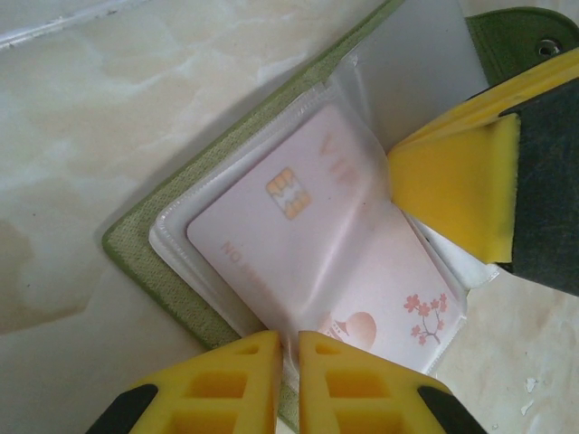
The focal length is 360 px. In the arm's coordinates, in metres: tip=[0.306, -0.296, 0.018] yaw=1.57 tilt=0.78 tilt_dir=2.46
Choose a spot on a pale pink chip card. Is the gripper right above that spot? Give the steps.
Pale pink chip card: pixel (298, 235)
Spot straight below the gripper: (275, 345)
Gap right in the picture: about 0.007 m
Gap up in the picture: about 0.030 m
Picture right, in the arm's axes = (cos(yaw), sin(yaw)) = (cos(1.57), sin(1.57)) = (0.001, 1.000)
Picture up, in the arm's axes = (-sin(yaw), cos(yaw)) = (-1.000, 0.001)
Move = gap right * picture right + gap up * picture up = 0.007 * (0.001, 1.000) + 0.030 * (-1.000, 0.001) = (-0.030, 0.007) m
New position = tip + move = (0.306, -0.296) + (-0.030, 0.007) = (0.276, -0.289) m
Length of the move = sqrt((-0.030)^2 + 0.007^2) = 0.031 m
Lined up (within 0.02 m)? 0.031 >= 0.02, so no
